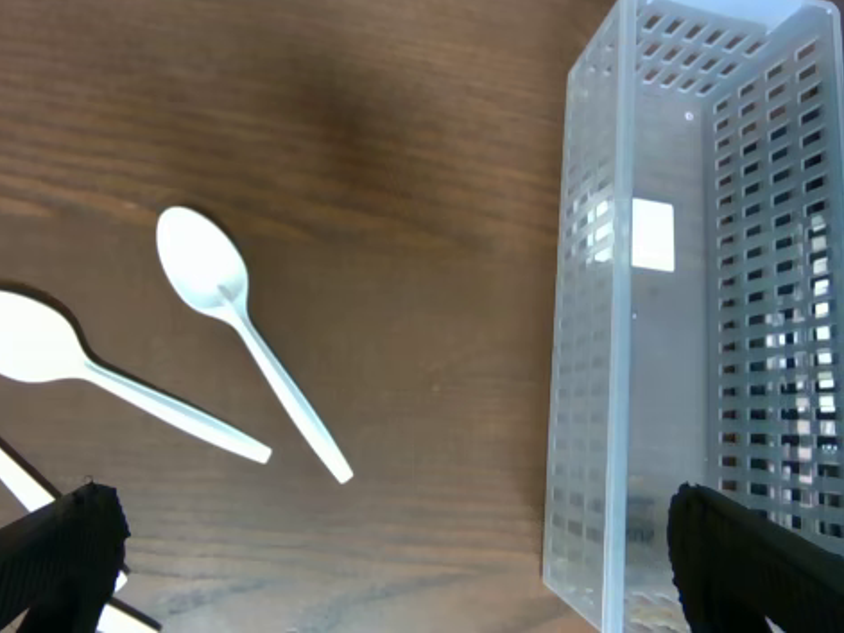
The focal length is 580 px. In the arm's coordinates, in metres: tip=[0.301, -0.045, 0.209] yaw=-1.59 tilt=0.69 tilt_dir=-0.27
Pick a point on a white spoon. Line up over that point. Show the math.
White spoon: pixel (199, 257)
Spot straight below the gripper: (300, 460)
Error right in the image: about -0.059 m
Error up in the image: about 0.105 m
Image right, in the arm's axes = (cos(yaw), sin(yaw)) = (cos(-1.59), sin(-1.59)) = (-0.019, -1.000)
Image up, in the arm's axes = (-sin(yaw), cos(yaw)) = (1.000, -0.019)
Move = error right * image right + error up * image up = -0.059 * (-0.019, -1.000) + 0.105 * (1.000, -0.019) = (0.106, 0.057) m
Goal = tip + move = (0.301, -0.045) + (0.106, 0.057) = (0.407, 0.012) m
Distance to move = sqrt(0.106^2 + 0.057^2) = 0.120 m
Already lined up (within 0.02 m)? 0.120 >= 0.02, so no
